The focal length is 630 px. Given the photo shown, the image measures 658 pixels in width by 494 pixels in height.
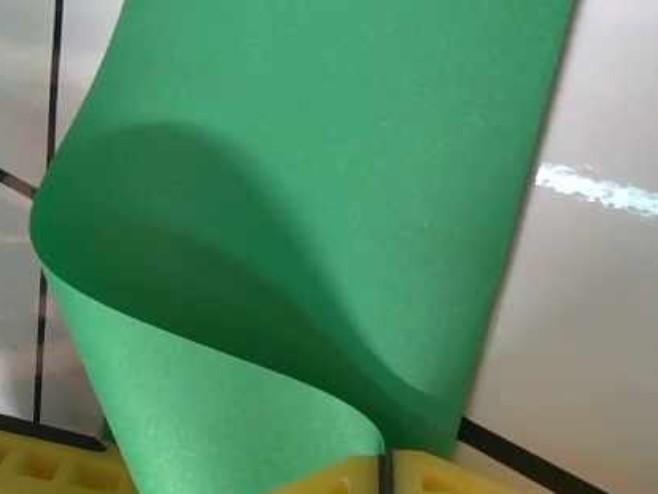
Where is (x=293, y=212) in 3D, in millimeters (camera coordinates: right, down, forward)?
(-6, -6, 104)

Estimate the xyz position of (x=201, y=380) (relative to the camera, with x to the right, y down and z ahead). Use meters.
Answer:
(-0.021, 0.023, 0.107)

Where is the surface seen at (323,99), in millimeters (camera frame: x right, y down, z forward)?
(-1, -23, 98)

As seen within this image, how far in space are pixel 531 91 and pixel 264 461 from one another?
71mm

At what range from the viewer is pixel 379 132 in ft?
0.304

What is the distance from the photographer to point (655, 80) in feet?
0.237

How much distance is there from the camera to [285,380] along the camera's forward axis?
0.101m

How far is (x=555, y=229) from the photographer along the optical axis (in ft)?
0.270

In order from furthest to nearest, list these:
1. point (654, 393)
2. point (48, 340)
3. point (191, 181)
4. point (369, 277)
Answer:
point (48, 340) > point (191, 181) > point (369, 277) > point (654, 393)

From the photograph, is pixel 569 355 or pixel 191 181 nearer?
pixel 569 355

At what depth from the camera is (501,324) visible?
89 mm

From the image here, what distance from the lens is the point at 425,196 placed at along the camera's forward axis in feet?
0.295

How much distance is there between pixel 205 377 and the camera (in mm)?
107

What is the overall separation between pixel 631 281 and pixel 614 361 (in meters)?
0.011

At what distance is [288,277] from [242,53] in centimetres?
3.8

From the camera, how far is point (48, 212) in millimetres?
134

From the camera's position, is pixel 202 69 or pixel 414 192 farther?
pixel 202 69

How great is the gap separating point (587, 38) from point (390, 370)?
54 mm

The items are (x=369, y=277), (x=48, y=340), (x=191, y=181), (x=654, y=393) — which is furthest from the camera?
(x=48, y=340)

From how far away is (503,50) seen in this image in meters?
0.081

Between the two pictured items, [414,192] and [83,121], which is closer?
[414,192]

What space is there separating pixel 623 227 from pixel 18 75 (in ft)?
0.521

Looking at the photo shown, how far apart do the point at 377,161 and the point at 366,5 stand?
23 mm
